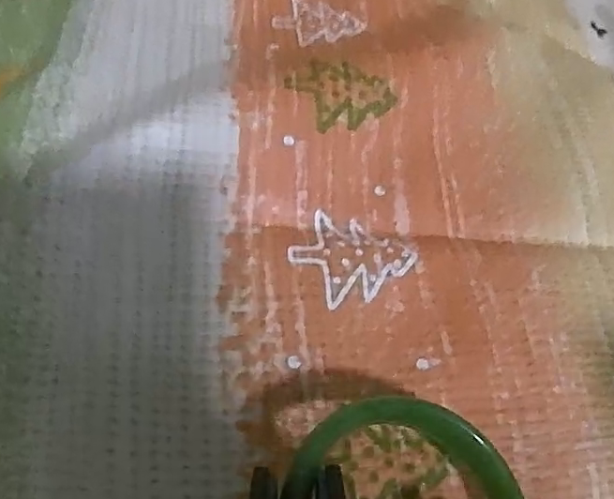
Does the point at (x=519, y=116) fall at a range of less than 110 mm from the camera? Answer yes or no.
No.
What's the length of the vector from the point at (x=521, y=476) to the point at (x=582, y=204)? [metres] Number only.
0.119
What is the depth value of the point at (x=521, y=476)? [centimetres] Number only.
15.7
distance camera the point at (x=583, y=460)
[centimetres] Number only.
16.3
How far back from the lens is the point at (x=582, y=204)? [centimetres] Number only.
22.1
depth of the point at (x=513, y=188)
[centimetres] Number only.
21.8
